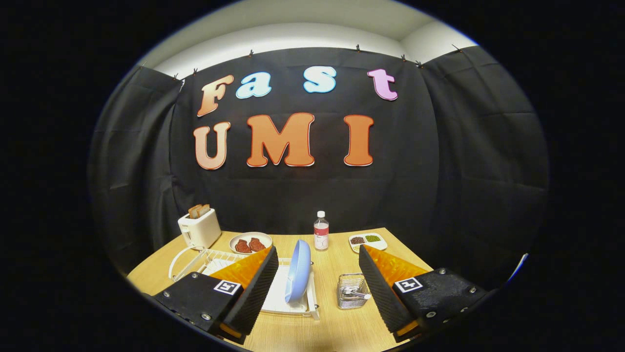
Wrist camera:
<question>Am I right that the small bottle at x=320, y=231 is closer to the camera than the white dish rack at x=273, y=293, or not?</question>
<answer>nope</answer>
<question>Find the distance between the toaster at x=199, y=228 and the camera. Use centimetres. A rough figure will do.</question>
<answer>48</answer>
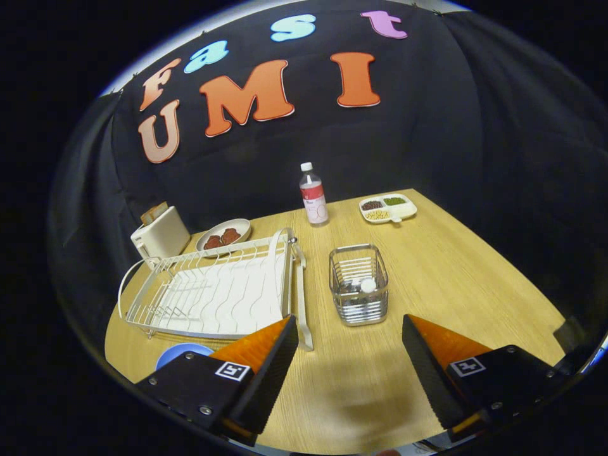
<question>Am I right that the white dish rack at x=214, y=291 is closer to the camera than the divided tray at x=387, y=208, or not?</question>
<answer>yep</answer>
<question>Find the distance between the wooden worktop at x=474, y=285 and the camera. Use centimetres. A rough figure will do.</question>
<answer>23</answer>
